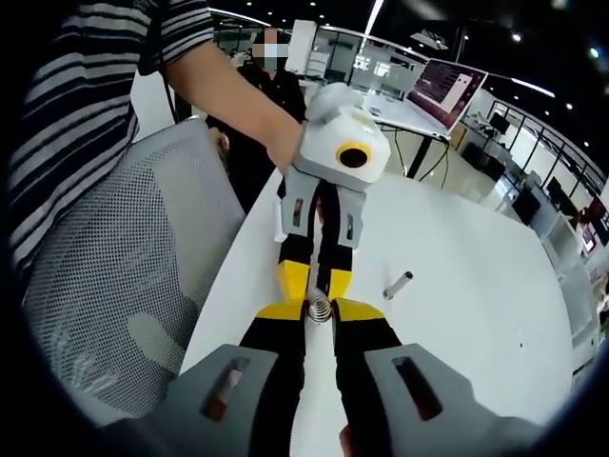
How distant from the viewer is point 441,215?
1.495 ft

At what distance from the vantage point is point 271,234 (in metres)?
0.303

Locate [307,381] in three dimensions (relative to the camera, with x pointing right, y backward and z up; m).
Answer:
(-0.006, -0.160, -0.171)

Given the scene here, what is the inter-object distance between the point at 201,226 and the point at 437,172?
3017 millimetres

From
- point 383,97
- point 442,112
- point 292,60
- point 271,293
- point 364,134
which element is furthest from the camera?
point 292,60

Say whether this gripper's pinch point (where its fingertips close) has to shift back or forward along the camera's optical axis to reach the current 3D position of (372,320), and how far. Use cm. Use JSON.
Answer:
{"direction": "back", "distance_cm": 4.6}

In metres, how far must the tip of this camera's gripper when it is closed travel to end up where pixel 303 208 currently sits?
0.081

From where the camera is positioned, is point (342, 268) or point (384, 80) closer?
point (342, 268)

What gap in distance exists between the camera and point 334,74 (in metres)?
3.939

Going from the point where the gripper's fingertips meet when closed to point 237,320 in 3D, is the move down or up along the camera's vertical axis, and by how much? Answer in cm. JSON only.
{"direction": "down", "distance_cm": 5.4}

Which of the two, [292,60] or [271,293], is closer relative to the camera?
[271,293]

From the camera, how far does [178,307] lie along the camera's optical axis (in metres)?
0.188

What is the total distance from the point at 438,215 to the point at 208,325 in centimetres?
53.3

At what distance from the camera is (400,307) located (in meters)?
0.249

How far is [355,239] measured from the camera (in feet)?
0.579

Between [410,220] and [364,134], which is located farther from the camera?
[410,220]

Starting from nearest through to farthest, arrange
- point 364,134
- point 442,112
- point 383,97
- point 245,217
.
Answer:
point 364,134, point 245,217, point 442,112, point 383,97

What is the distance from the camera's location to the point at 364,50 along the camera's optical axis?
343.3 centimetres

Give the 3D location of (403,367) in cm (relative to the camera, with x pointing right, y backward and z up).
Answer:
(3.0, -4.9, -5.1)

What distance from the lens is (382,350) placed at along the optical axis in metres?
0.056

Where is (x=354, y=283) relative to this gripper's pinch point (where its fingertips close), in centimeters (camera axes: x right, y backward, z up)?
(5.3, -14.3, -2.9)

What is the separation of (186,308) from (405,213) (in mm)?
450

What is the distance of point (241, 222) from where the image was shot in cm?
31.5

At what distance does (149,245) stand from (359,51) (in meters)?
5.287

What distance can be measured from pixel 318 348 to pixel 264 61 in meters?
1.274

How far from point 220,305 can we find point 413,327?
255mm

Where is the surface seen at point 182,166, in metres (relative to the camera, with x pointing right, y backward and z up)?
(-0.156, -0.198, 0.062)
